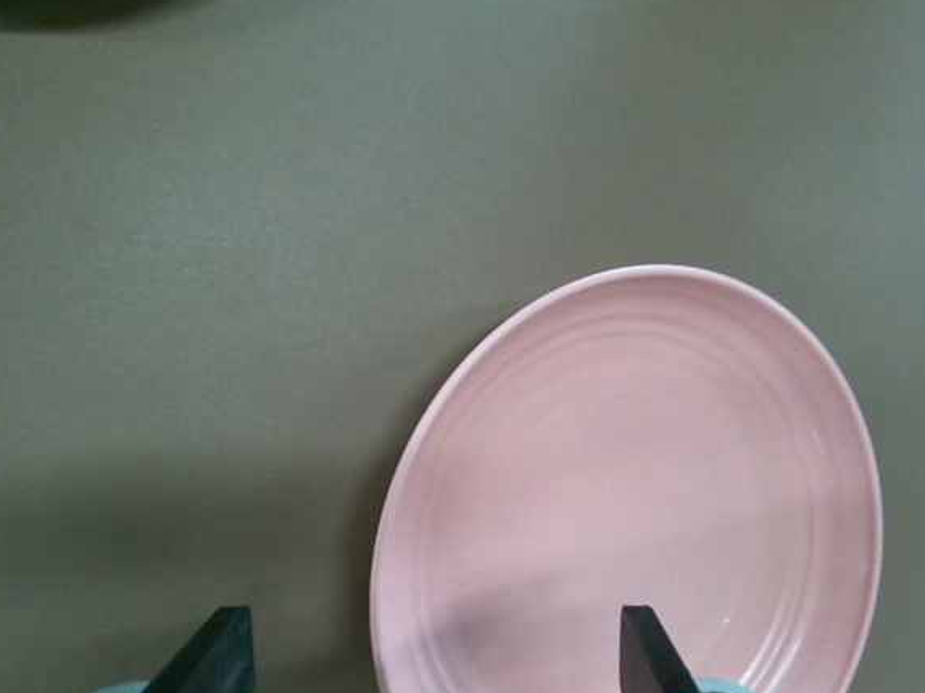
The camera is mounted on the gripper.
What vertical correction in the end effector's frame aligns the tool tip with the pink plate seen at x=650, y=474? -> 0.9in up
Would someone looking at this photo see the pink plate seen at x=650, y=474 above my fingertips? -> yes
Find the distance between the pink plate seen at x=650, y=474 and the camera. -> 8.9in
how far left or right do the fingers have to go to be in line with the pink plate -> 2.9in to the right
